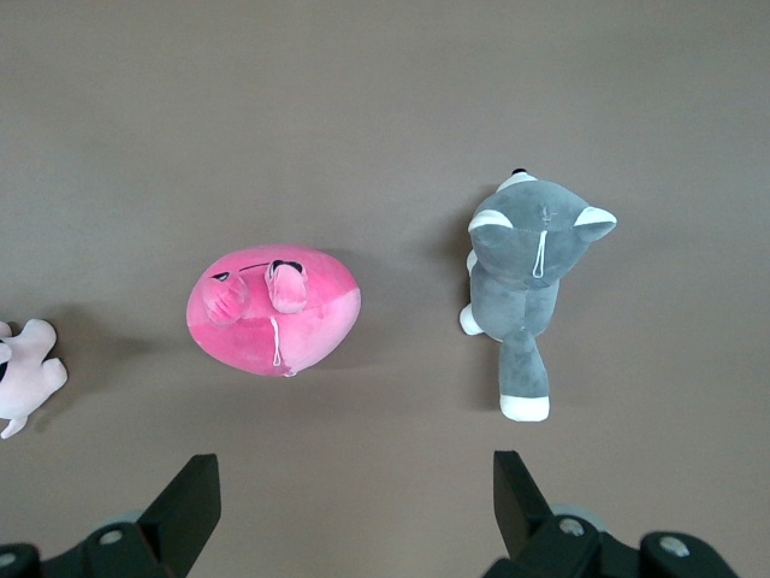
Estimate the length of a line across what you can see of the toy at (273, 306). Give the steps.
Actual span: about 14.5 cm
Endpoints: (251, 372), (294, 245)
Span in pixels = sqrt((294 - 251)^2 + (372 - 245)^2) = 134 px
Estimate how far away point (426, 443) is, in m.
0.62
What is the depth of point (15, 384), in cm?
54.2
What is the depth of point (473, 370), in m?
0.61
